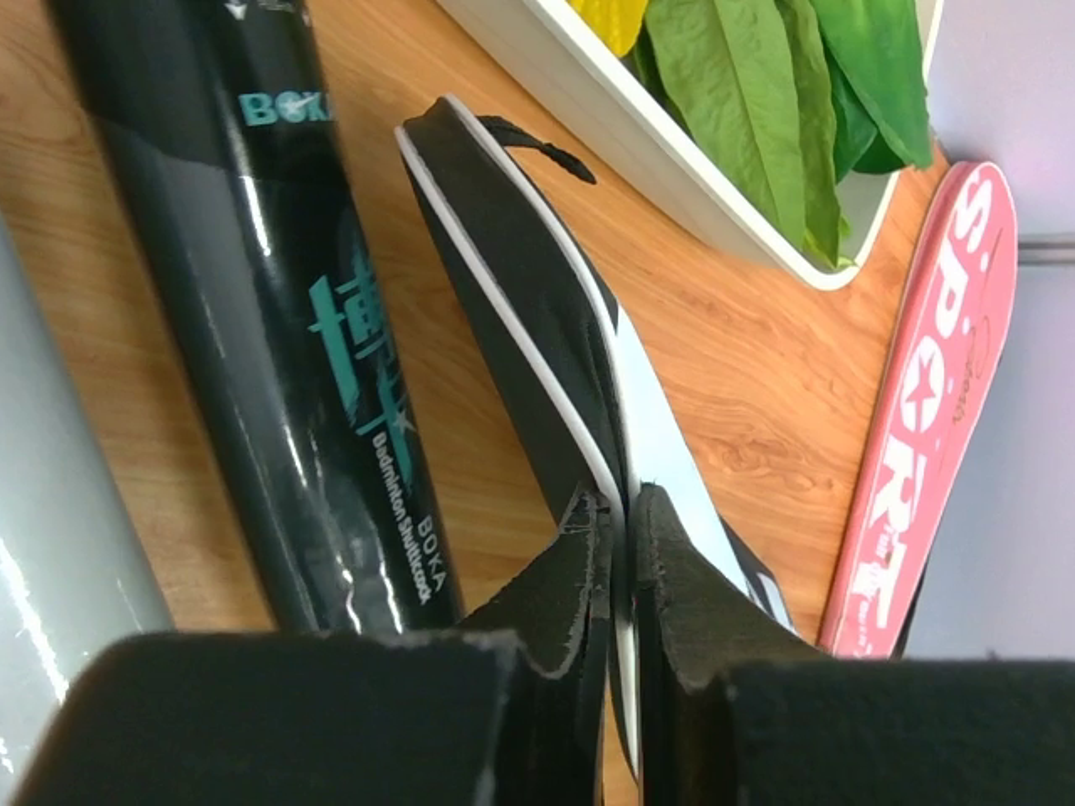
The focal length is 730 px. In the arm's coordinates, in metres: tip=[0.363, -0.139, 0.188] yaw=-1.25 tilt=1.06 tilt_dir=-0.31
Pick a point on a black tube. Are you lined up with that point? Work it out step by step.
Black tube: at (195, 68)
Going straight down, the gripper lands at: (357, 434)
Offset right in the picture: about -0.043 m
Offset up in the picture: about 0.099 m
Picture right, in the arm's axes = (cos(yaw), sin(yaw)) = (cos(-1.25), sin(-1.25)) = (0.315, -0.949)
Picture up, in the arm's axes = (-sin(yaw), cos(yaw)) = (0.949, 0.315)
Move = offset right * picture right + offset up * picture up = -0.043 * (0.315, -0.949) + 0.099 * (0.949, 0.315) = (0.080, 0.072) m
Goal = tip + move = (0.363, -0.139) + (0.080, 0.072) = (0.443, -0.067) m
Length of the move = sqrt(0.080^2 + 0.072^2) = 0.108 m
Lined up (within 0.02 m)? 0.108 >= 0.02, so no
